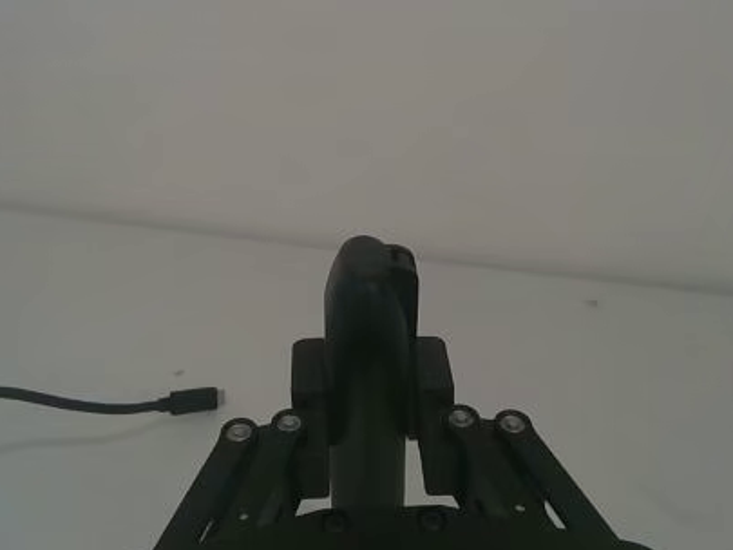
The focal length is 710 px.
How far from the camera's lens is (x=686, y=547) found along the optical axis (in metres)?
0.397

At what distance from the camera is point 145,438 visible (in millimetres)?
425

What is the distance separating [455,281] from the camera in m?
0.577

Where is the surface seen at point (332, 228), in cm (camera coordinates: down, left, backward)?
(-4.1, 3.0, -61.8)

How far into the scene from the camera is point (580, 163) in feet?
1.835

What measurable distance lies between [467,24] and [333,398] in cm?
41.0

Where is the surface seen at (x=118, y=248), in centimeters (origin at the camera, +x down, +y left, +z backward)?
(-2.2, 20.4, -57.9)

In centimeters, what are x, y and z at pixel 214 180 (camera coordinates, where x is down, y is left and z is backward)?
(-8.2, 13.1, -60.3)

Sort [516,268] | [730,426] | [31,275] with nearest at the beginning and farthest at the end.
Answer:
[730,426] → [31,275] → [516,268]

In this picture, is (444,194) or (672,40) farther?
(444,194)

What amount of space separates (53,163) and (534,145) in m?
0.412

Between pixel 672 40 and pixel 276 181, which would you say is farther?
pixel 276 181

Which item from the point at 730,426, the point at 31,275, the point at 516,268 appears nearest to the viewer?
the point at 730,426

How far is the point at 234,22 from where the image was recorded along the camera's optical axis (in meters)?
0.521

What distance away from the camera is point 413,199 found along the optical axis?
59.3 centimetres

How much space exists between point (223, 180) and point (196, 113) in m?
0.063

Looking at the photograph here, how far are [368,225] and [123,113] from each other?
226mm

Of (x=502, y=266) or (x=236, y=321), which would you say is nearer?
(x=236, y=321)

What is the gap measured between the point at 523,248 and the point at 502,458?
1.577ft

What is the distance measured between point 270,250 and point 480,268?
6.88 inches

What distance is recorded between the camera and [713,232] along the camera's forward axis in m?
0.582

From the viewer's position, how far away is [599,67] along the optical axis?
0.513 metres

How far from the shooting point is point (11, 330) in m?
0.492
